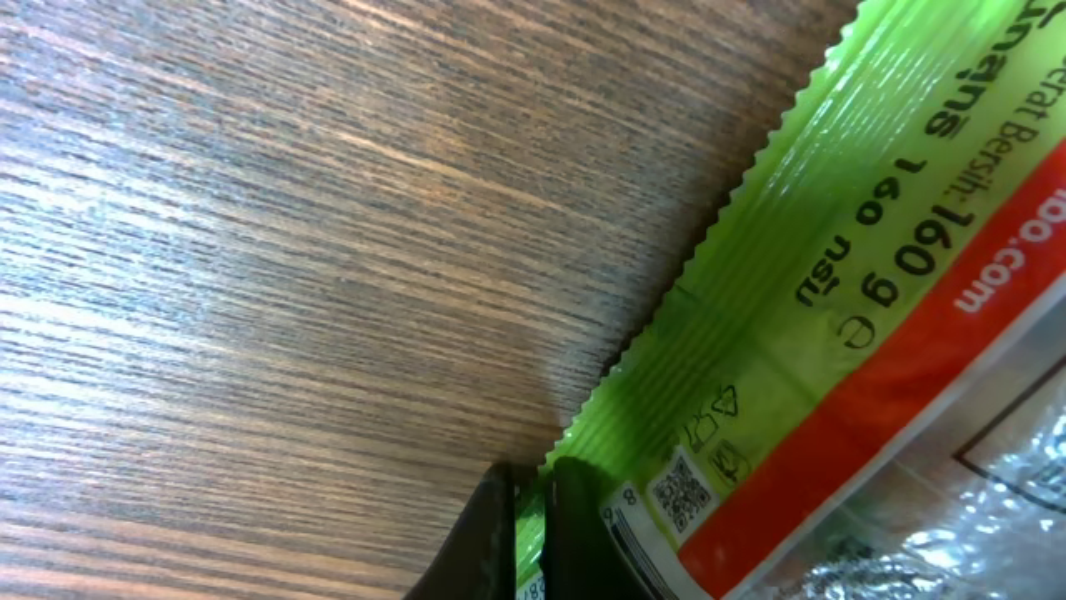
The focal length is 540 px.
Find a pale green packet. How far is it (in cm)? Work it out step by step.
Location: (883, 177)
Edges: (732, 205), (899, 327)
Span in pixels = sqrt((899 - 732)**2 + (327 - 205)**2) = 207 px
Physical span ~ 2.6 cm
Depth = focal length * physical span / span in pixels = 540 * 2.6 / 207 = 6.8 cm
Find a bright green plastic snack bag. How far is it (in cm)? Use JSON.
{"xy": [820, 425], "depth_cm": 6.5}
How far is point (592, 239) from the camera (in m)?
0.078
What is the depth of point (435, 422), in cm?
8.8
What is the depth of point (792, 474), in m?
0.067
